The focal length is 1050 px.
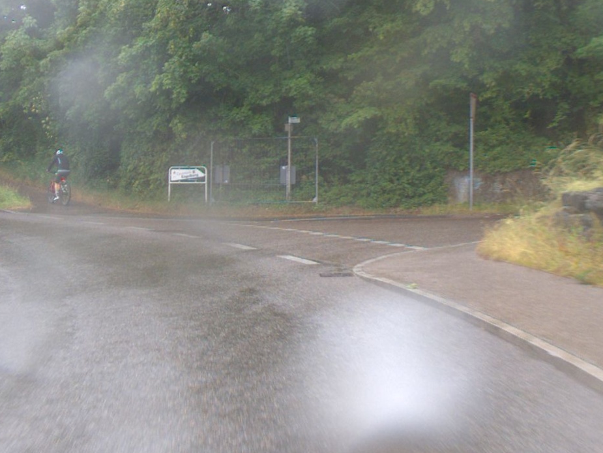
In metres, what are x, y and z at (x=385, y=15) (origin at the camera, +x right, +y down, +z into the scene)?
(2.34, -5.57, 29.02)

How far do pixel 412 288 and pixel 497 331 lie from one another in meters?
2.96

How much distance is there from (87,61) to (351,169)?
993cm

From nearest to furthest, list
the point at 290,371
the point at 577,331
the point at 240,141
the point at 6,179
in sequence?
the point at 290,371 < the point at 577,331 < the point at 240,141 < the point at 6,179

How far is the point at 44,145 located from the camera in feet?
138

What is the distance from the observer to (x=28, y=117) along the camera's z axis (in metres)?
44.3

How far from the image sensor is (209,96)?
32.6 meters

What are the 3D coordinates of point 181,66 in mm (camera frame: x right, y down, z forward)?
(-3362, -4283, 29385)

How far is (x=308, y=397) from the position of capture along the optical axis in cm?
712

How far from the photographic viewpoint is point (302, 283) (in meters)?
14.1

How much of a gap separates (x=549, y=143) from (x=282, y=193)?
26.3 ft

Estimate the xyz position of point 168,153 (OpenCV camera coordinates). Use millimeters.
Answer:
(-4158, -2177, 32775)

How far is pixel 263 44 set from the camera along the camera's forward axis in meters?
29.0

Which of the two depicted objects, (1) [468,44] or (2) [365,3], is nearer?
(1) [468,44]

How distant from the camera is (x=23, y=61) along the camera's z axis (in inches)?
1549

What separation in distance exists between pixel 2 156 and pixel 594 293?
37.1 metres

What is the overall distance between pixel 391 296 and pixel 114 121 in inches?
1096

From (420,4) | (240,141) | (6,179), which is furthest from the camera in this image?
(6,179)

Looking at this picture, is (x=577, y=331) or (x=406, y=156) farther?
(x=406, y=156)

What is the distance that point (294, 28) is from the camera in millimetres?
33562

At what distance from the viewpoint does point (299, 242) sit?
66.4 feet

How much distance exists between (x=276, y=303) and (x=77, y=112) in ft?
78.6

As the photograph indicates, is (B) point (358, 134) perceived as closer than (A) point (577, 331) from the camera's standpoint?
No
